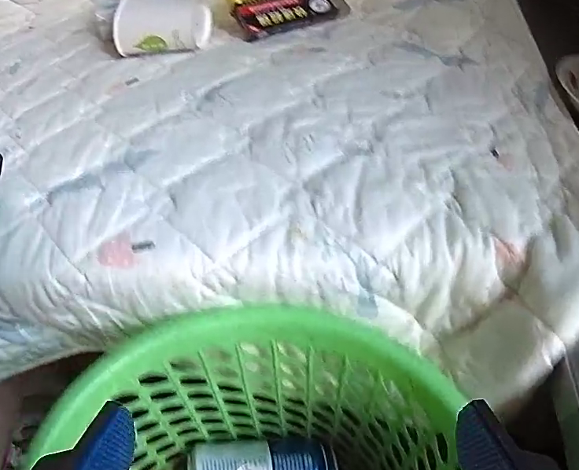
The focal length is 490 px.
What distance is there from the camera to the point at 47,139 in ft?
1.239

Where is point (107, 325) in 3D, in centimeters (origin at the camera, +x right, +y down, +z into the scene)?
(-12.4, 6.0, 30.8)

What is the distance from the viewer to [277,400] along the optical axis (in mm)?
339

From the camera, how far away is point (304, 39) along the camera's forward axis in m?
0.470

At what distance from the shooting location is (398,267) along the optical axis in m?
0.273

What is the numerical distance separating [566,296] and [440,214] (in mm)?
92

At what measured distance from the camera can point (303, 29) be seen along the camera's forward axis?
0.490 metres

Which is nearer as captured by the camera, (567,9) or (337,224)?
(337,224)

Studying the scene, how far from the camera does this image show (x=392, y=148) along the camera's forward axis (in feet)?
1.095

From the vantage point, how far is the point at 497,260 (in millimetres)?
265

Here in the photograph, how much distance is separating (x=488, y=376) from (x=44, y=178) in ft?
1.117

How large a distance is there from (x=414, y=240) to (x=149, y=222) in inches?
6.42

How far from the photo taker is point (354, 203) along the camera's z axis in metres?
0.295

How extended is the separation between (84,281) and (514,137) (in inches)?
12.76

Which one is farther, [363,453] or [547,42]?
[547,42]

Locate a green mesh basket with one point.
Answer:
[262, 323]

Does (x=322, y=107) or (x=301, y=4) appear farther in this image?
(x=301, y=4)

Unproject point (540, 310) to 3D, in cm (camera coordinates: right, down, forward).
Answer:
(13.8, 3.9, 23.8)
